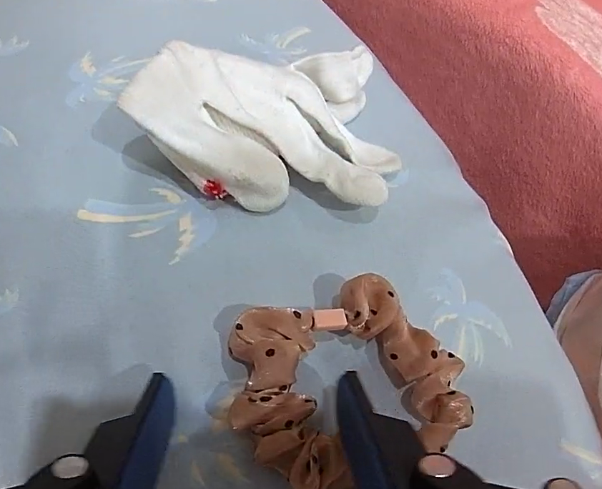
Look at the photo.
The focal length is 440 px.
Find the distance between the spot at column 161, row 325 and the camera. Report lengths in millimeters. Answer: ~129 mm
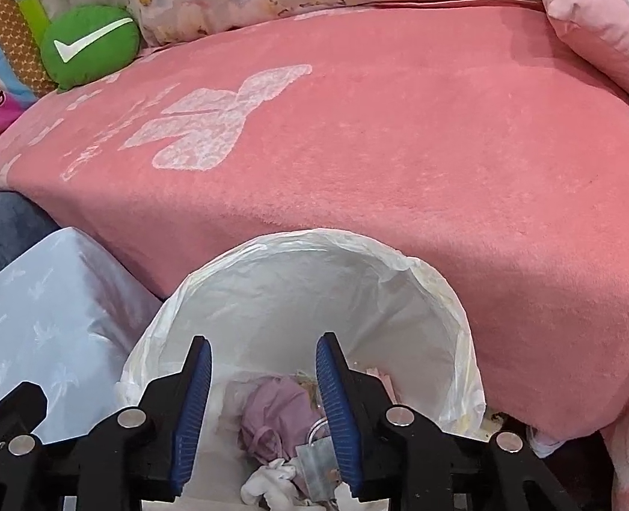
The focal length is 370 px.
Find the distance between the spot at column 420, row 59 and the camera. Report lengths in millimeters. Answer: ~451 mm
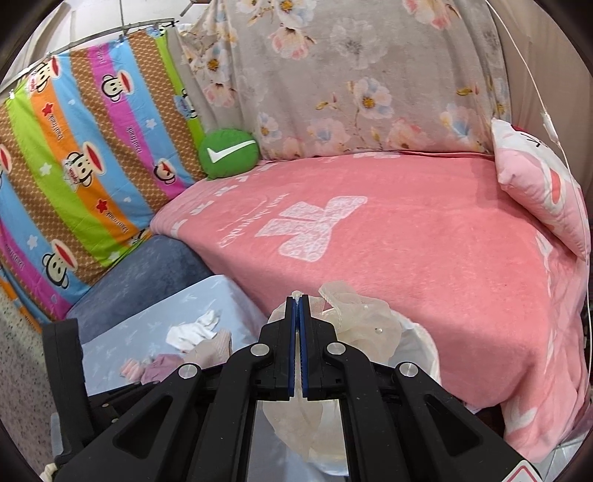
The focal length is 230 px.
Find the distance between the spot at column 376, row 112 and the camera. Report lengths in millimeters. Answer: ~721 mm
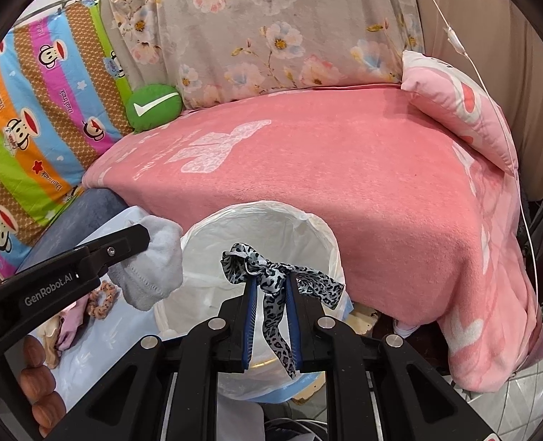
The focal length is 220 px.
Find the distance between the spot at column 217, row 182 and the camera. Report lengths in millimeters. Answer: ~385 mm
